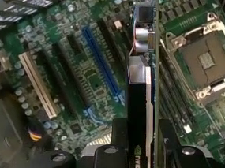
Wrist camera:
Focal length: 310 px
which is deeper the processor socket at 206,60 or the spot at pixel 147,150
The processor socket at 206,60 is further away.
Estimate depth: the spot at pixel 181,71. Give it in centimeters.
37.9 centimeters.
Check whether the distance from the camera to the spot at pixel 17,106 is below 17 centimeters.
No.
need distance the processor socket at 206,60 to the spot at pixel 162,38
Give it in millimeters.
Roughly 60 millimeters.
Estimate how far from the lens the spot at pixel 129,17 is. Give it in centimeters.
36.0 centimeters from the camera.
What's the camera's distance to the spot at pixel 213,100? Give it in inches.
I'd say 15.0 inches.
